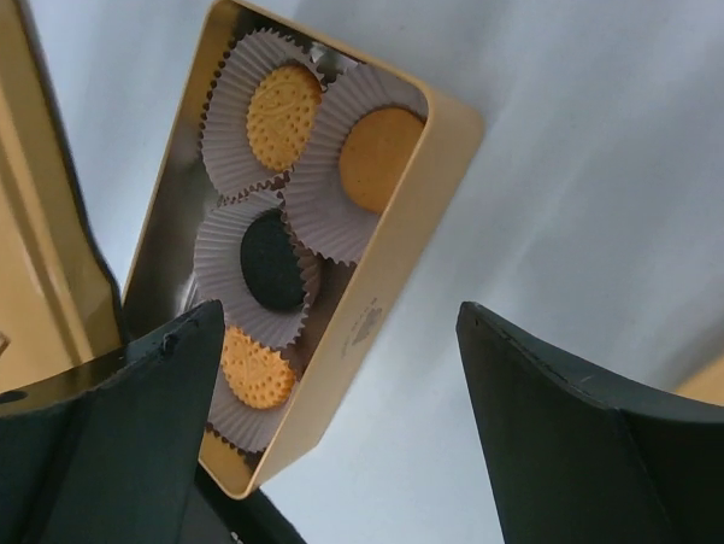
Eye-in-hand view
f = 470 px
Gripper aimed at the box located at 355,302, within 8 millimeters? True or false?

False.

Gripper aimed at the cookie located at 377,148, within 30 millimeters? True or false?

True.

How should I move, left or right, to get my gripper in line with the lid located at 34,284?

Left.

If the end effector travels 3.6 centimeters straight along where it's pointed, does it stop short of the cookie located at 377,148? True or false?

True.

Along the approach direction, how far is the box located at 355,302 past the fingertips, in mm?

~16 millimeters.

